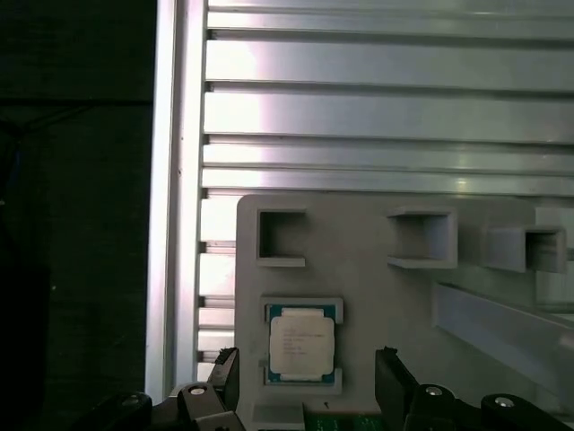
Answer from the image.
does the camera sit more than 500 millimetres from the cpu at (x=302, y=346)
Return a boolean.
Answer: false
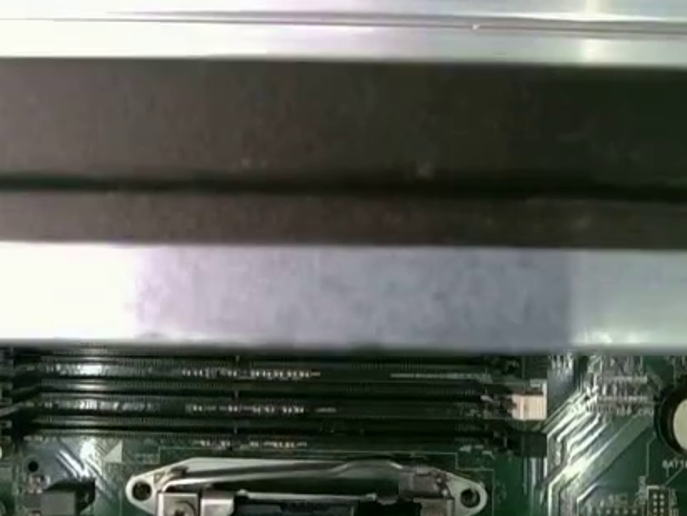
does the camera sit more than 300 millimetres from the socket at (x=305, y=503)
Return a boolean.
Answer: false
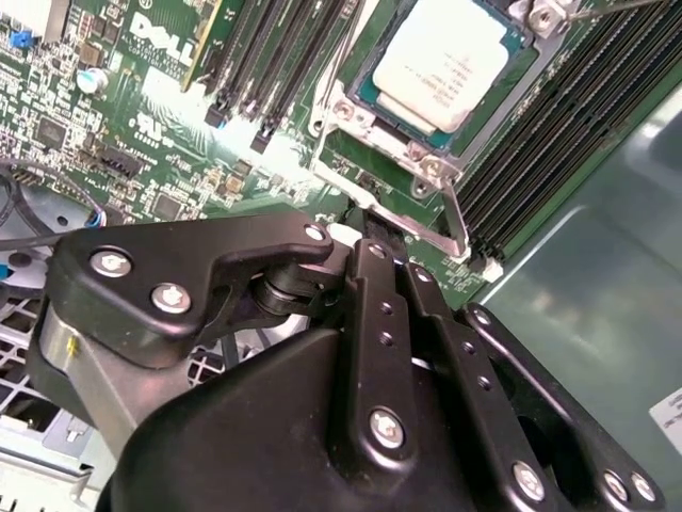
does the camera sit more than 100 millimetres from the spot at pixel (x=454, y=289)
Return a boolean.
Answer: true
